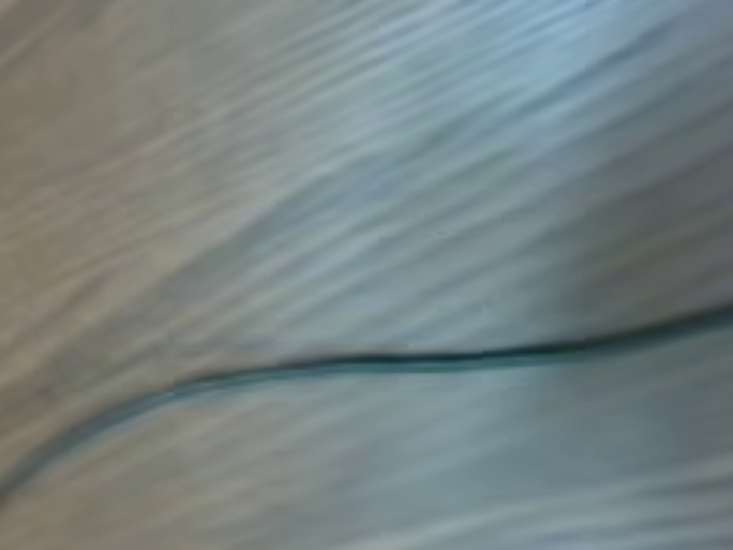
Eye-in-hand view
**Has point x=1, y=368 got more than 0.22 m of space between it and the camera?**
Yep.

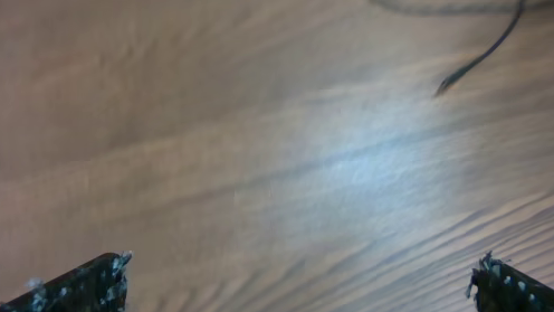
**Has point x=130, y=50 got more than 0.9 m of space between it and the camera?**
Nope.

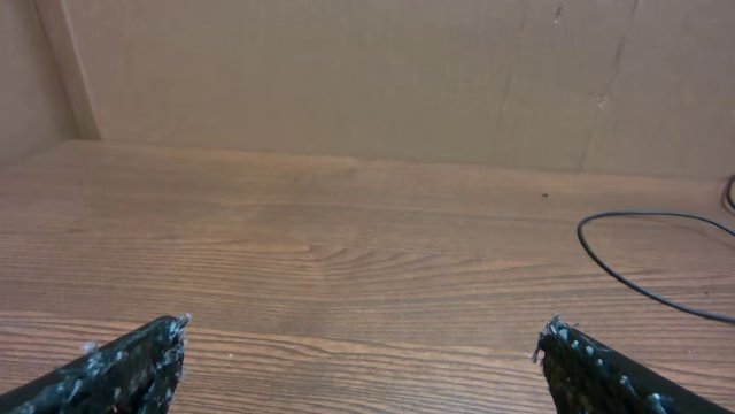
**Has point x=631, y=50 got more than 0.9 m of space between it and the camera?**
Nope.

